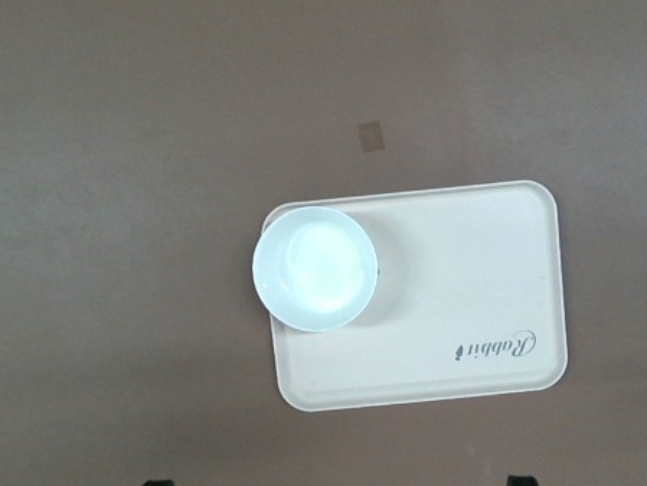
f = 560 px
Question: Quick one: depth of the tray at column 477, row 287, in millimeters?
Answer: 572 mm.

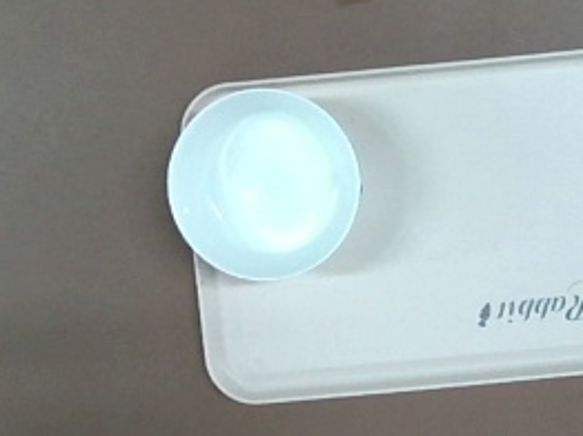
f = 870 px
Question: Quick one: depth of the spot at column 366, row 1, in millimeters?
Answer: 576 mm.

